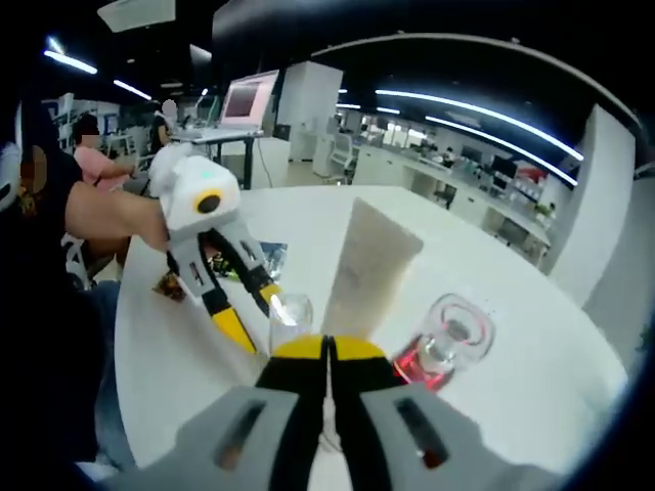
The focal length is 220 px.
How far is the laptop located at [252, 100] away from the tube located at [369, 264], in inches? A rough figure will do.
32 inches

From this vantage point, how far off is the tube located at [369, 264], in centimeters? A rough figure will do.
12 centimeters

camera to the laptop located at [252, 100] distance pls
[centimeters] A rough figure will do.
65 centimeters

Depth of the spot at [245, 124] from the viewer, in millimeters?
682 millimeters

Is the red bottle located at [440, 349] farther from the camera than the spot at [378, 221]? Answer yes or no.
no

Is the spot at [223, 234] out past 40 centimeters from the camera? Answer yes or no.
no

